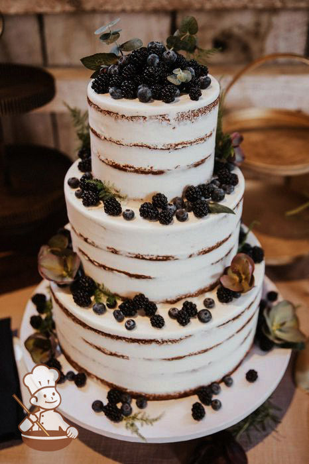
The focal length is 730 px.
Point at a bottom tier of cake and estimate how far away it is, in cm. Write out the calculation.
Position in the image: (158, 347)
Endpoints: (63, 349), (252, 337)
Size in pixels = sqrt((252 - 63)**2 + (349 - 337)**2) = 189 px
Real size ~ 24.4 cm
Depth = focal length * real size / size in pixels = 730 * 24.4 / 189 = 94.2 cm
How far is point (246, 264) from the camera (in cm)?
92.1
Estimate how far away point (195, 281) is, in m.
0.918
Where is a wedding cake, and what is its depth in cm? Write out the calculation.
Position in the image: (156, 246)
Endpoints: (140, 53), (162, 398)
Size in pixels = sqrt((162 - 140)**2 + (398 - 53)**2) = 346 px
Real size ~ 42.9 cm
Depth = focal length * real size / size in pixels = 730 * 42.9 / 346 = 90.5 cm
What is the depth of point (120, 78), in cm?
86.1
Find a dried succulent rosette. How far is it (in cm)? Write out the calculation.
Position in the image: (58, 260)
Endpoints: (52, 236), (63, 283)
Size in pixels = sqrt((63 - 52)**2 + (283 - 236)**2) = 48 px
Real size ~ 6.2 cm
Depth = focal length * real size / size in pixels = 730 * 6.2 / 48 = 94.3 cm
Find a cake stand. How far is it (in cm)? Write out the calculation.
Position in the image: (170, 408)
Endpoints: (22, 390), (267, 396)
Size in pixels = sqrt((267 - 22)**2 + (396 - 390)**2) = 245 px
Real size ~ 32.1 cm
Depth = focal length * real size / size in pixels = 730 * 32.1 / 245 = 95.6 cm
